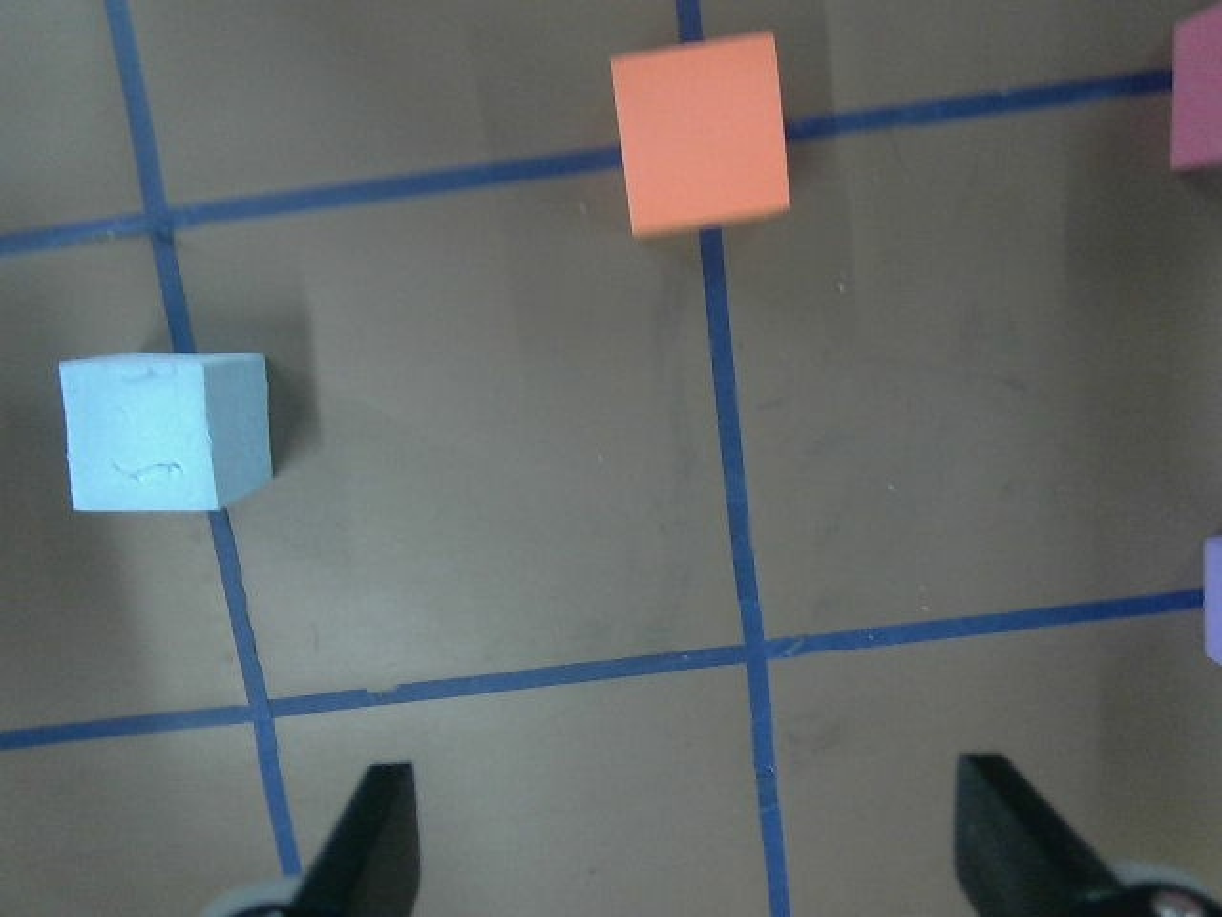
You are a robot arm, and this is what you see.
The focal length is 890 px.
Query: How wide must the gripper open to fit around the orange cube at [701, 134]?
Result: 5.8 centimetres
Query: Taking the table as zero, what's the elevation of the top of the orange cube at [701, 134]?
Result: 6.3 centimetres
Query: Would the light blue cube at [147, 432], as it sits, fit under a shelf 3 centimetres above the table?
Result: No
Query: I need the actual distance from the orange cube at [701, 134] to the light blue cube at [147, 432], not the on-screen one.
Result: 24.0 centimetres
